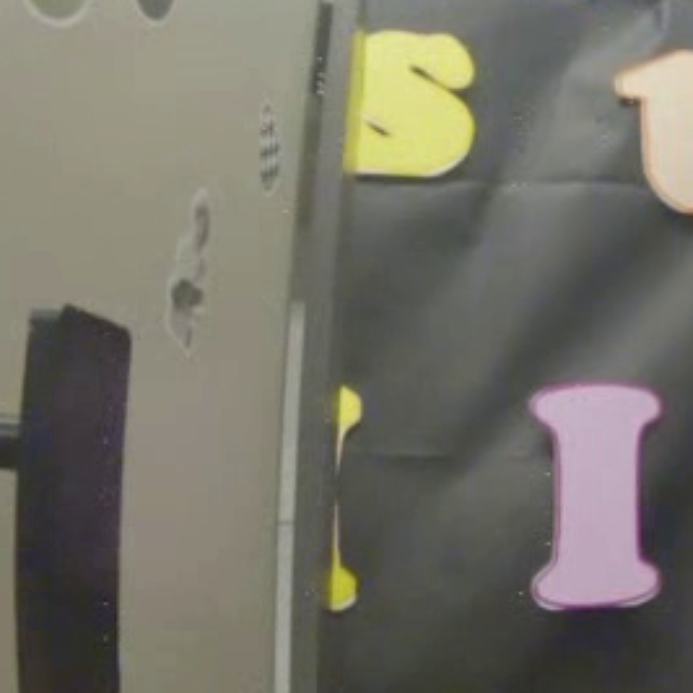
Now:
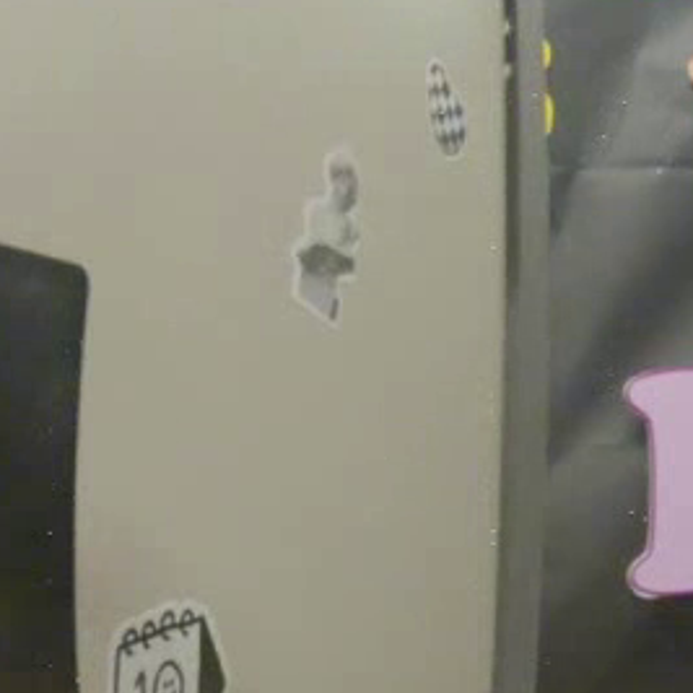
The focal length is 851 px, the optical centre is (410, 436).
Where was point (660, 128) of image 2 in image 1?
[584, 143]
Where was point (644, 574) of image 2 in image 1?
[549, 587]
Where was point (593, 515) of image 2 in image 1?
[498, 528]
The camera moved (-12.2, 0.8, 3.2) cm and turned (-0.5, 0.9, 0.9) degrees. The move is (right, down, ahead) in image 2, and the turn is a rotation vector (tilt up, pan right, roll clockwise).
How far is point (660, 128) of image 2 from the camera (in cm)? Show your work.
Same point in image 1: (584, 143)
Lens distortion: too large to triangulate
Depth by eye: about 101.2 cm
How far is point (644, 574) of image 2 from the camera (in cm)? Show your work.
Same point in image 1: (549, 587)
Lens distortion: too large to triangulate
Depth by eye: about 96.6 cm
